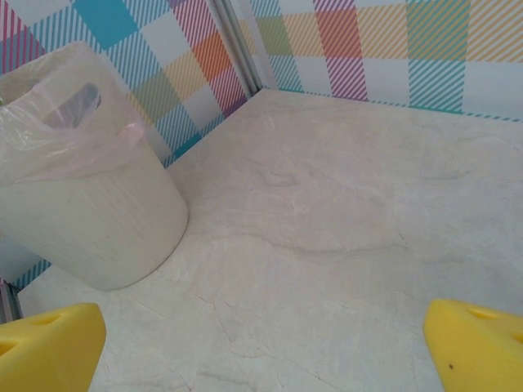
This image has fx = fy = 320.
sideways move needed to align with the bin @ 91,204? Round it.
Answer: 0.21 m to the left
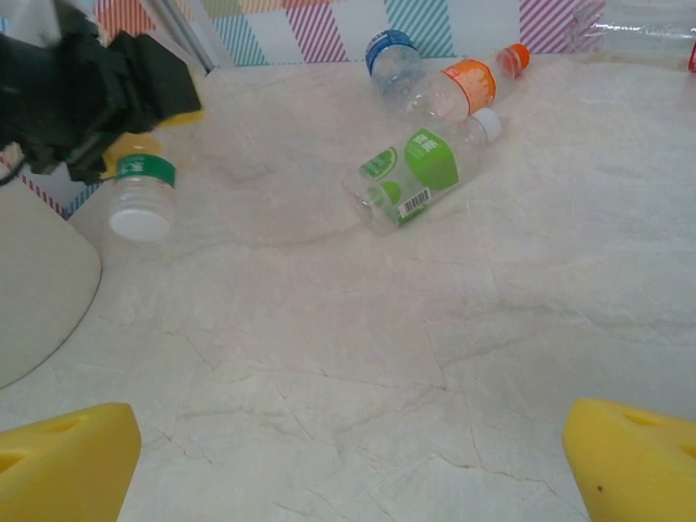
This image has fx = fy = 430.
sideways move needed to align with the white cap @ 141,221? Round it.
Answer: 0.13 m to the left
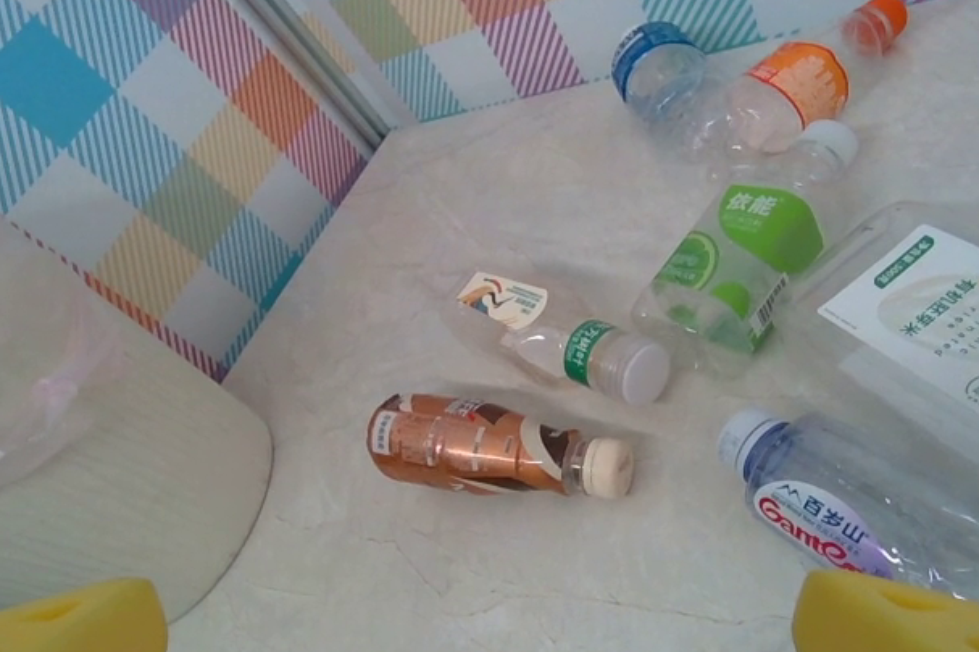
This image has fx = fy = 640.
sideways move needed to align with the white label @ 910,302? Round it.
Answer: 0.19 m to the right
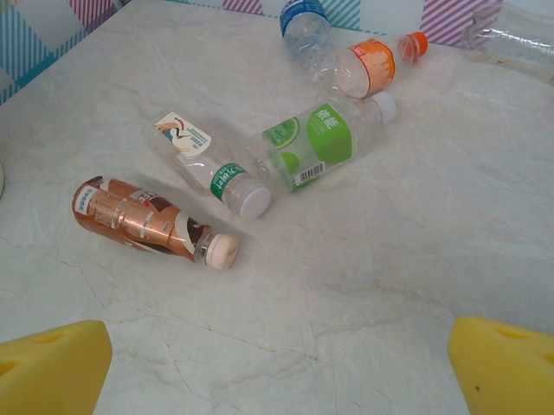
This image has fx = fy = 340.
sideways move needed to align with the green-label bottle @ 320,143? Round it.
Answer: 0.04 m to the right
